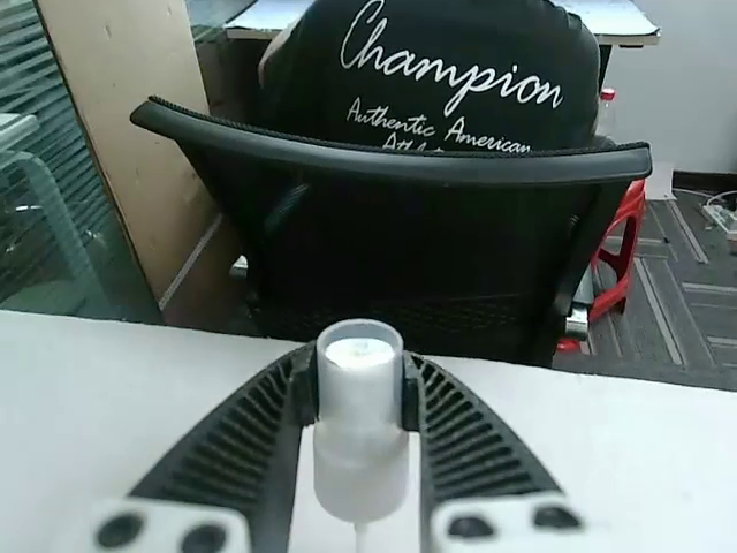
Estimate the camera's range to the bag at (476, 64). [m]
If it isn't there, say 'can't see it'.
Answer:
can't see it
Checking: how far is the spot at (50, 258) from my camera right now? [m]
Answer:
1.119 meters
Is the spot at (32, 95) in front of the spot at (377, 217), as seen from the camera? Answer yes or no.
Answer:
no
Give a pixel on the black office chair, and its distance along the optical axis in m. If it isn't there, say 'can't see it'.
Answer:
(380, 219), 0.523 meters
